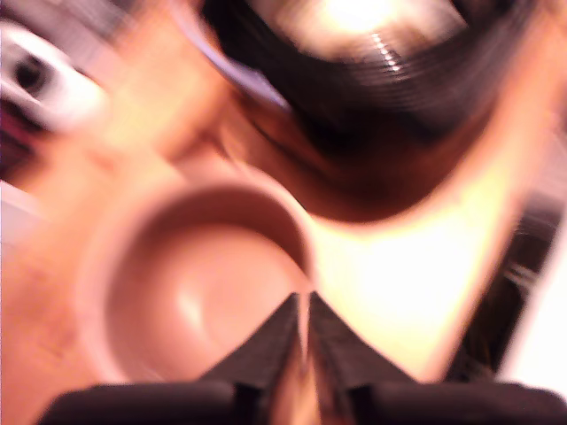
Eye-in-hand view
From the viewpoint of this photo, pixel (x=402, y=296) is 34.8 cm away.
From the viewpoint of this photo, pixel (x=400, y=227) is 37.0 cm away.
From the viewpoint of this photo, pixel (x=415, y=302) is 34.5 cm away.
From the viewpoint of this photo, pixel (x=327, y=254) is 36.6 cm away.
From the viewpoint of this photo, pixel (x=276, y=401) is 8.7 cm away.
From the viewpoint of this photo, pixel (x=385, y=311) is 34.5 cm away.
